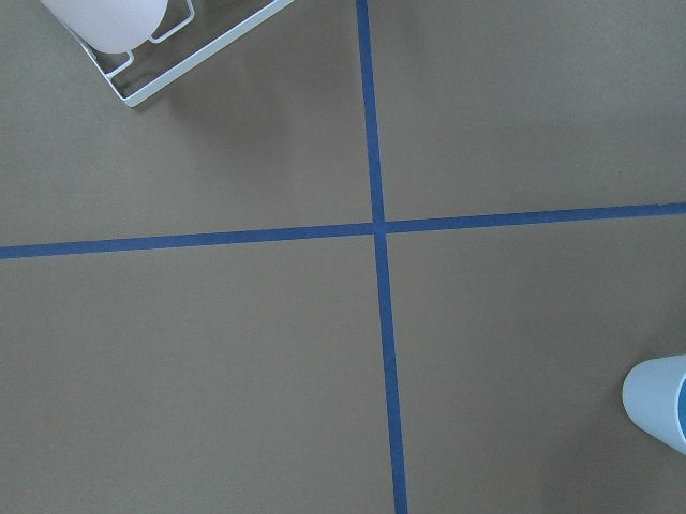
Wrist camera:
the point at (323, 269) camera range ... 40.9 cm
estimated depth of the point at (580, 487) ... 38.6 cm
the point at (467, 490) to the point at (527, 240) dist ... 20.5 cm
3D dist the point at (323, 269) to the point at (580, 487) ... 26.3 cm
